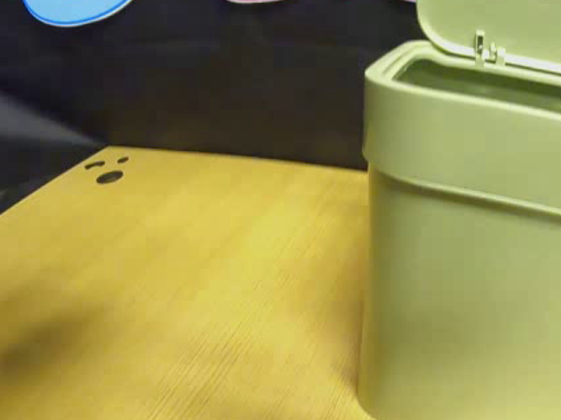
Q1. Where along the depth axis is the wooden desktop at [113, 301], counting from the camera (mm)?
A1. 443

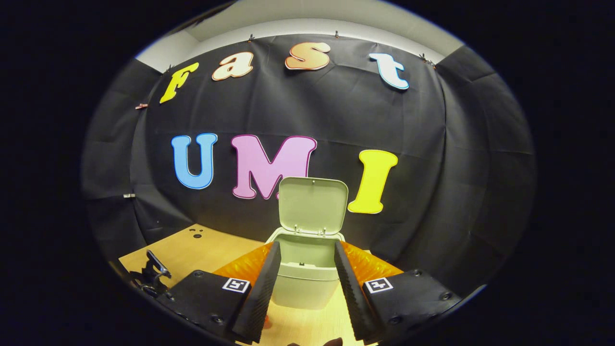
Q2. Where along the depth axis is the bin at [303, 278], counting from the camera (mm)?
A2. 273

